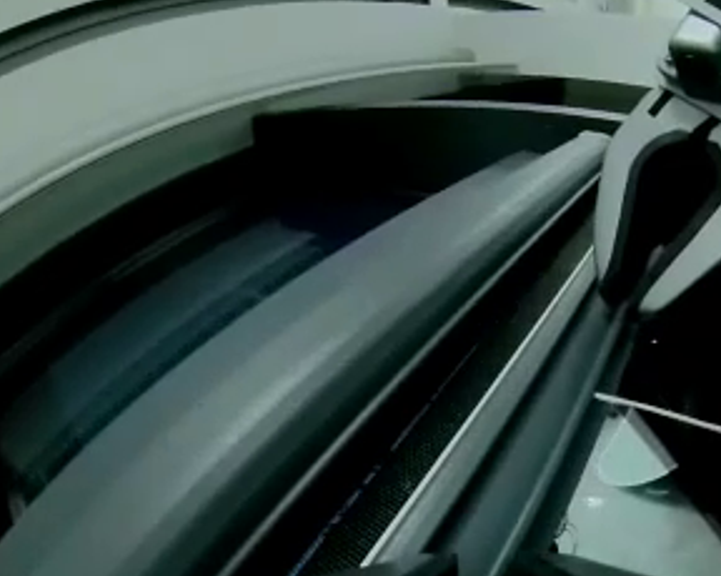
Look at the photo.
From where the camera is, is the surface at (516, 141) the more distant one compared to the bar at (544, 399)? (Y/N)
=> Y
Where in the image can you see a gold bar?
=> I can't tell, because I don't see any gold bar.
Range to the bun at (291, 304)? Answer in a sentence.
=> No bun in view, so I can't say.
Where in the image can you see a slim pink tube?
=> I can't find the slim pink tube in this picture.
